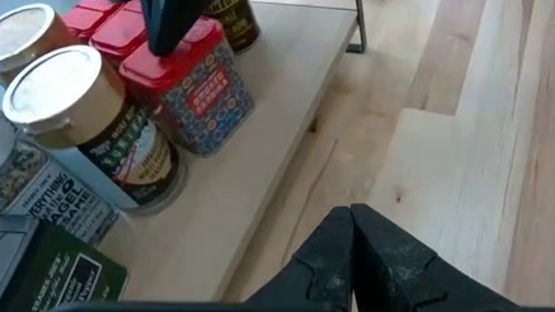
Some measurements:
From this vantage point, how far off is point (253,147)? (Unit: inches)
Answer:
It's 12 inches away.
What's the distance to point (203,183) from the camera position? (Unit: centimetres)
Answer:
It's roughly 31 centimetres from the lens.
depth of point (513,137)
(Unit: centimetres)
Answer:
Looks like 31 centimetres.
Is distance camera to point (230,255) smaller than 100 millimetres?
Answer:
no
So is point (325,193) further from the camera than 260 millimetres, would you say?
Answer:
yes
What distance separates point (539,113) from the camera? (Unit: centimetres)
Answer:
Maybe 31 centimetres.
